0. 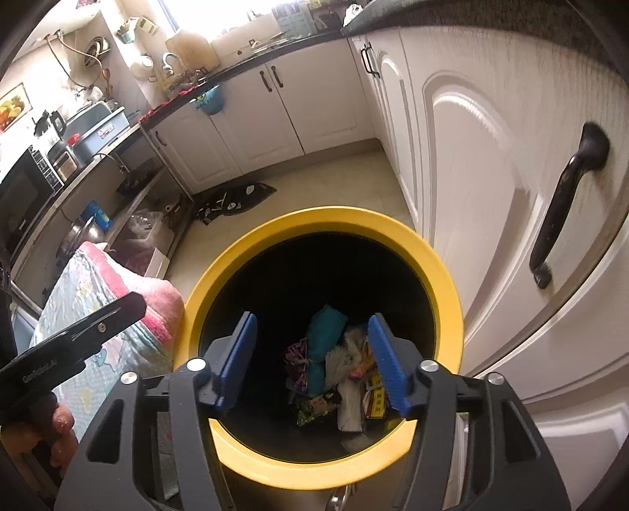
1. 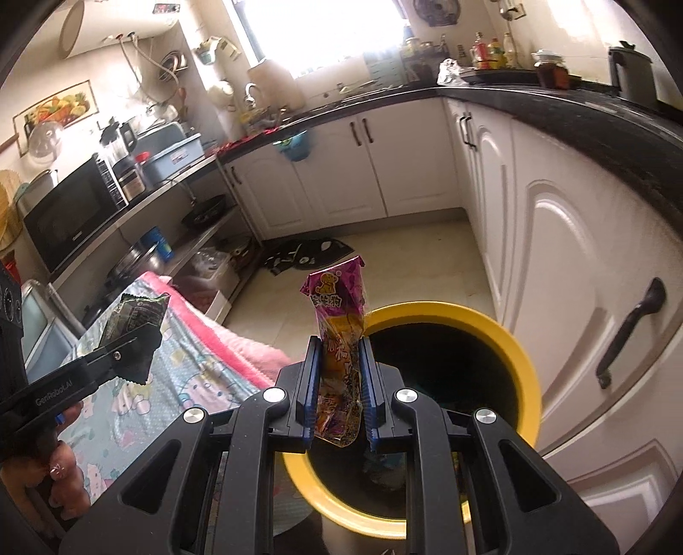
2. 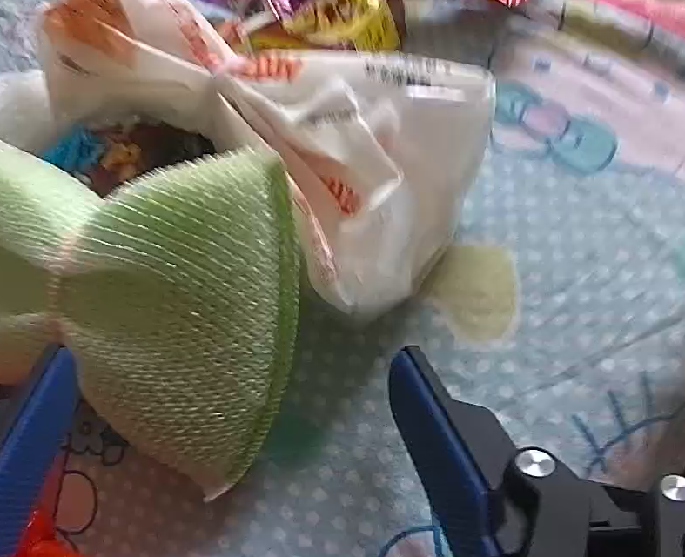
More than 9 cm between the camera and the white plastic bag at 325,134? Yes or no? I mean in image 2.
Yes.
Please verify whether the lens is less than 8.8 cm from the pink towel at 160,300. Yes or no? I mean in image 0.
No.
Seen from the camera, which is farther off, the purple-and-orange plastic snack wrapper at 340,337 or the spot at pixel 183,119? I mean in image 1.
spot at pixel 183,119
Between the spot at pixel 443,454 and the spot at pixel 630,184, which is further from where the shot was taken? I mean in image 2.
spot at pixel 630,184
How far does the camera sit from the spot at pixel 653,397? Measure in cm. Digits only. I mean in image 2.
11.9
